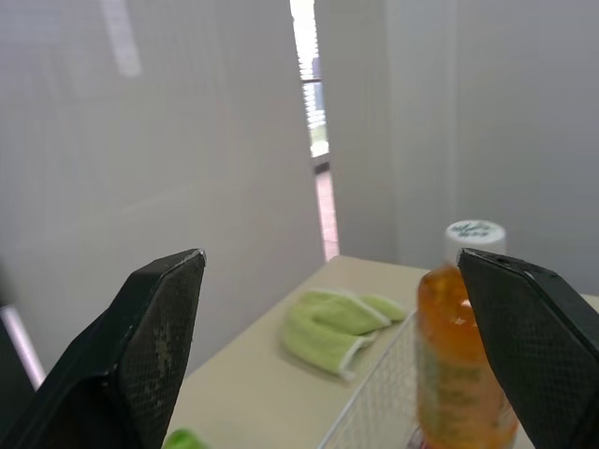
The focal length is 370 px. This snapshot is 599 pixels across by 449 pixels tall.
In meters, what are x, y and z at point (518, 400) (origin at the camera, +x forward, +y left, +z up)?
(0.076, -0.045, -0.037)

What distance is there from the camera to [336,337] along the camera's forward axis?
20.74 inches

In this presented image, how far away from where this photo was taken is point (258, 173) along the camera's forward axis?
32.20 inches

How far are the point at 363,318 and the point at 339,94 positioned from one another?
1.927 ft

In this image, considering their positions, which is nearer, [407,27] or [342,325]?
[342,325]

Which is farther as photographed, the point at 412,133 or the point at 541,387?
the point at 412,133

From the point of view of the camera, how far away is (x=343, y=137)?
0.952 m

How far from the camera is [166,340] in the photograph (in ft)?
0.237

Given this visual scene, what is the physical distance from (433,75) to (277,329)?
675 millimetres

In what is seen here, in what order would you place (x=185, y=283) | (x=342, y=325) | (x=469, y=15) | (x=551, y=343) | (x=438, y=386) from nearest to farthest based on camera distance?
(x=551, y=343)
(x=185, y=283)
(x=438, y=386)
(x=342, y=325)
(x=469, y=15)

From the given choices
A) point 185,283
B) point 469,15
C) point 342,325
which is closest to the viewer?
point 185,283

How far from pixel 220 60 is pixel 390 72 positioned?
0.375 metres

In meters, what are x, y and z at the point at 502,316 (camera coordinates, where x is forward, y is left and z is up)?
(0.081, -0.044, -0.020)

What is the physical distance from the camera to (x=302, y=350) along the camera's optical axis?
1.777 ft

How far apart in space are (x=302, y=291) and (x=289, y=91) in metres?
0.464

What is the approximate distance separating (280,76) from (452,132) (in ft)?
1.411

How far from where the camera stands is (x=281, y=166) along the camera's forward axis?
2.859 feet

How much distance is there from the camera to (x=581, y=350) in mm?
60

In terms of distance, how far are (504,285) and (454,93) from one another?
2.939 ft

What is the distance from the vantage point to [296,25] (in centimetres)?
85.3

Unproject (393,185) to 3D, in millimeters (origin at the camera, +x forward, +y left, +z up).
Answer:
(893, -225, 94)

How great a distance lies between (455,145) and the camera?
890 millimetres

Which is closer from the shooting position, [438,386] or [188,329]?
[188,329]
